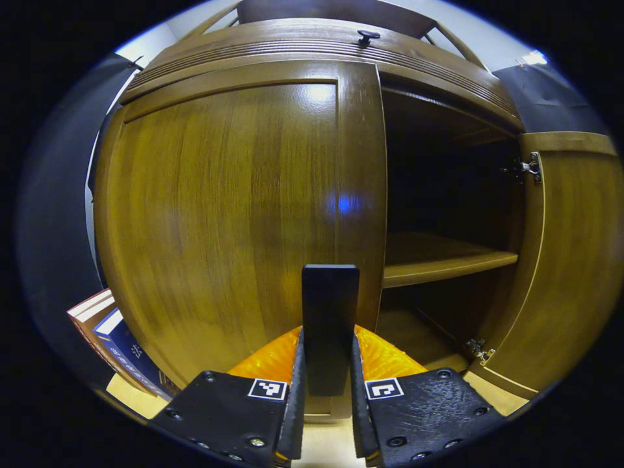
Q1. Could you check which is nearer to the camera, the dark upright handle located at (330, 318) or the shelf located at (443, 260)?
A1. dark upright handle

Q2. Calculate the distance from the shelf located at (443, 260) to the surface at (184, 280). Give it in millimetres. No need to be exact. Leave out the unit.
A2. 262

Q3. So how far away from us is the surface at (184, 280) in this picture? Give it in millimetres. No need to be exact. Leave out the unit.
A3. 150

Q4. Give the depth of the surface at (246, 106) relative to the camera. Give it in millimetres. No need to be exact. Leave out the unit.
A4. 124

Q5. what is distance of the surface at (337, 145) to the camera
Give it in millimetres. No need to be exact. Leave out the unit.
A5. 135

Q6. Give me the direct distance from the dark upright handle located at (330, 318) to the surface at (444, 252). Give it in millimetres. No need to be exact. Leave out the unit.
A6. 205

Q7. I'd like to know which is nearer the camera: the surface at (444, 252) or the surface at (245, 342).
A7. surface at (245, 342)

